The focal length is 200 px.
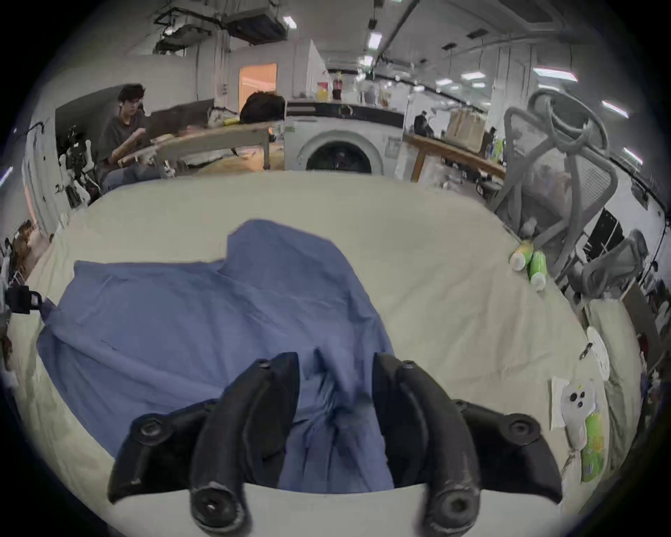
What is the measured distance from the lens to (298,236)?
263mm

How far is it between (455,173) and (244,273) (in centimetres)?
496.2

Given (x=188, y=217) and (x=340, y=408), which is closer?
(x=340, y=408)

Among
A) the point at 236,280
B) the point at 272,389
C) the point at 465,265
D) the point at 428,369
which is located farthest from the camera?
the point at 465,265

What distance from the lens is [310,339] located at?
0.184 m

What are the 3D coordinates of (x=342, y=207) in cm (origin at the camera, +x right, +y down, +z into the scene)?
(1.6, -13.8, 43.1)

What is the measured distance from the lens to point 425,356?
0.617 feet

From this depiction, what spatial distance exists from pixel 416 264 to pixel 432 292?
5.9 cm

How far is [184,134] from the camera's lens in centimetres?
66.6

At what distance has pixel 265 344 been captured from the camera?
17.6 centimetres

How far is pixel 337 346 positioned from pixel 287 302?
74 millimetres

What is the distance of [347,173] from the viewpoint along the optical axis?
0.664m

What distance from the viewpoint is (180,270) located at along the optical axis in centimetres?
23.1

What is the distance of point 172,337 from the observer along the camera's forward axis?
0.542 feet

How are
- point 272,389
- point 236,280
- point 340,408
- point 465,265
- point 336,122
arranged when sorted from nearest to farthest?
point 272,389
point 340,408
point 236,280
point 465,265
point 336,122

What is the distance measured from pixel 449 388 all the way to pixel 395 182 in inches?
25.65

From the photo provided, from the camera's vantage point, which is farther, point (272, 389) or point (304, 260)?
point (304, 260)

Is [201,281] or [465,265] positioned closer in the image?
[201,281]

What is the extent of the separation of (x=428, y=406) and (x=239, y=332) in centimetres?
18.3

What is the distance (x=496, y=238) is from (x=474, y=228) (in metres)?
0.076

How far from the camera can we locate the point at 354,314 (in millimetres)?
207

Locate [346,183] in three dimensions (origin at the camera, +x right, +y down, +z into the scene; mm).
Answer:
(33, -262, 570)

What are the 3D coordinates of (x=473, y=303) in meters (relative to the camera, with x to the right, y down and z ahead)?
(0.205, 0.052, 0.248)
